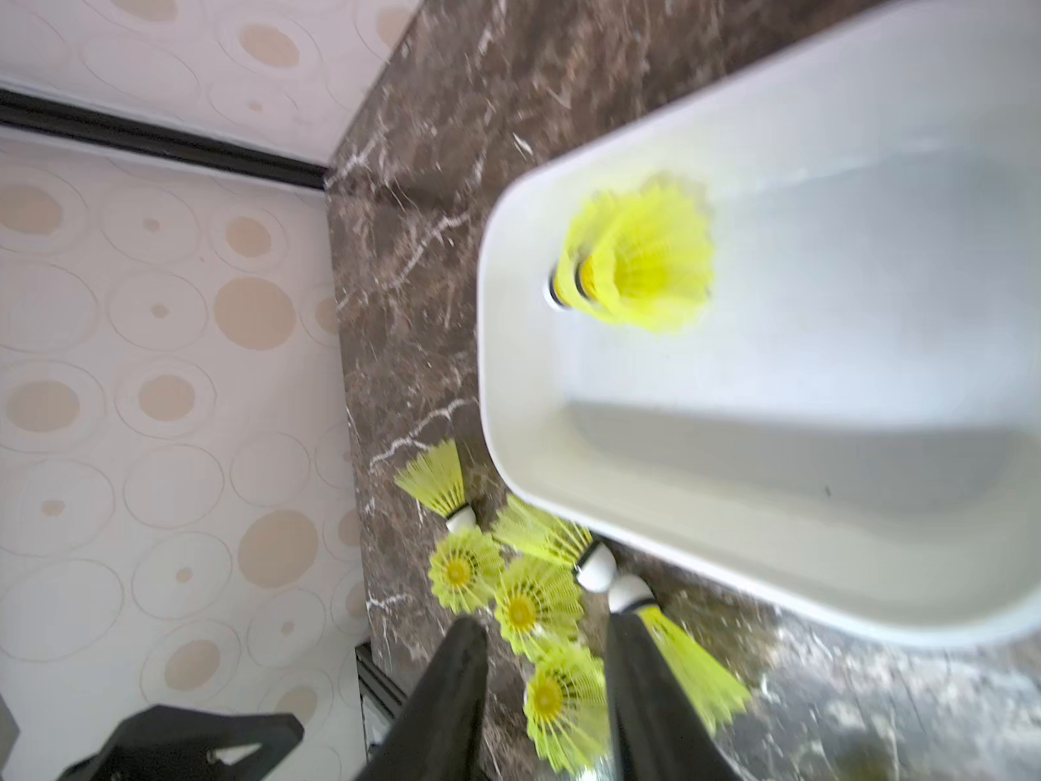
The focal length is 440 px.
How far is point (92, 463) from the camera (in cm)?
54.4
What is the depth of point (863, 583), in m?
0.14
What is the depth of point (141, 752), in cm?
21.3
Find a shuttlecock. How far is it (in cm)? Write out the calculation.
Location: (537, 595)
Opposite edges: (496, 599), (578, 620)
Size in the image = √((578 − 496)² + (620 − 599)²) = 85 px
Real size ≈ 6.4 cm
Depth = focal length × real size ÷ size in the image = 440 × 6.4 ÷ 85 = 33.1 cm
